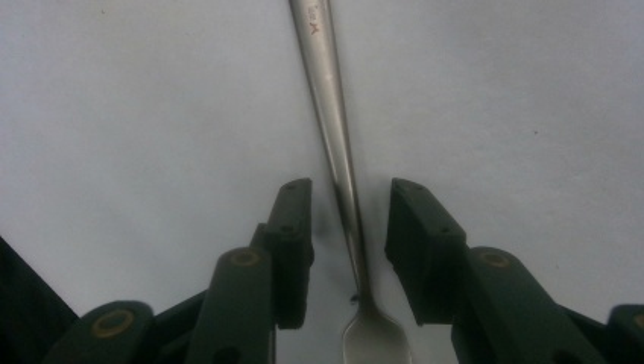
Depth to the fork at pixel (334, 152), please. (Unit: mm)

111 mm.

How far is the fork at pixel (334, 152) away from the surface at (31, 260) in mm?

124 mm.

From this vantage point, how far off is the surface at (31, 260) in mm?

126 mm.

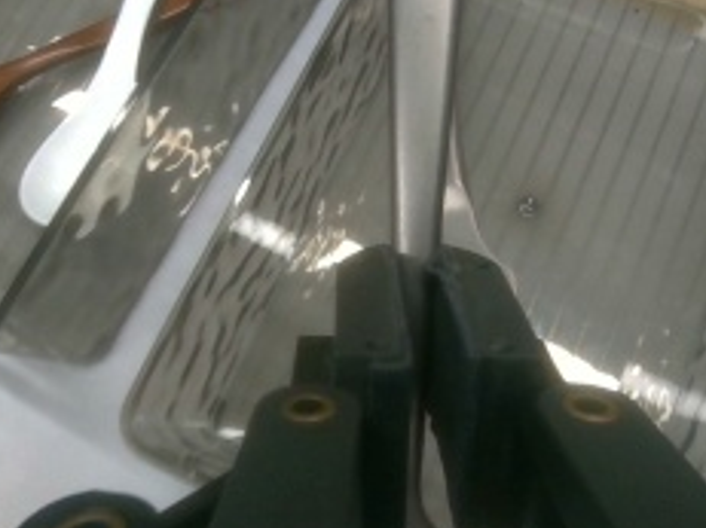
Depth to the surface at (56, 96), please. (Unit: mm)

279 mm.

How far is the surface at (236, 410) away from the surface at (142, 276) in mm?

62 mm.

From this vantage point, how far off is the surface at (142, 276) in mm?

251 mm.

